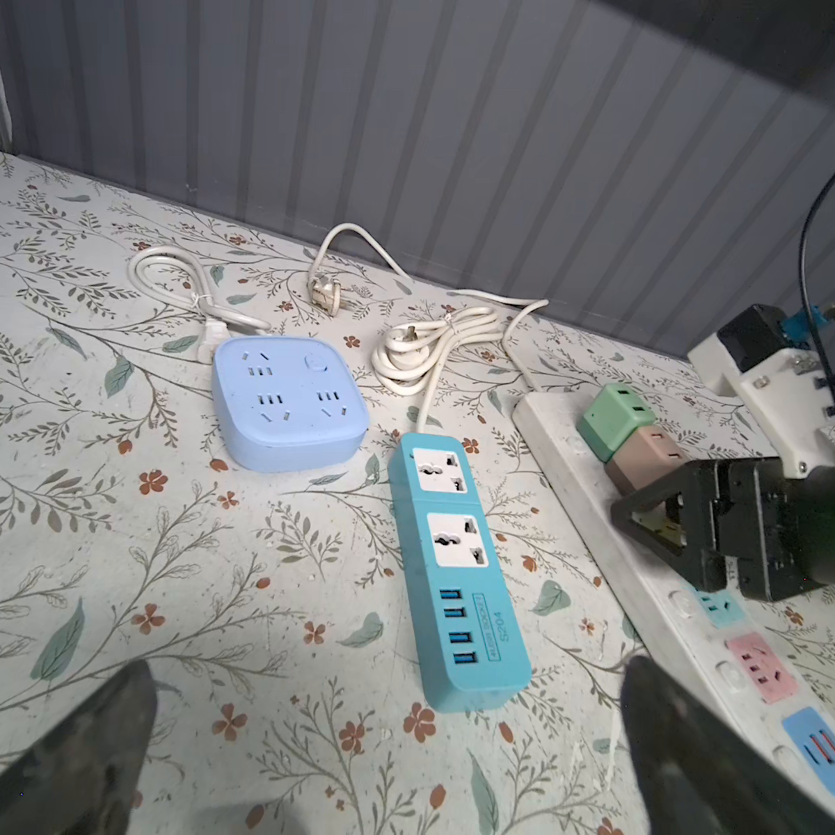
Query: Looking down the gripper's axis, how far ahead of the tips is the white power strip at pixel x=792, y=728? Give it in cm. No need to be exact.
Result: I'd say 10 cm.
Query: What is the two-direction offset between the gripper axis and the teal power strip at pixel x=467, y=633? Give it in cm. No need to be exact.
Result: Move 4 cm right and 12 cm down.
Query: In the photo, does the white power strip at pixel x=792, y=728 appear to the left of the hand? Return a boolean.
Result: false
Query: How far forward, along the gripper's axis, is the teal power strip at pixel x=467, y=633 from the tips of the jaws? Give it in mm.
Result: Close to 112 mm.
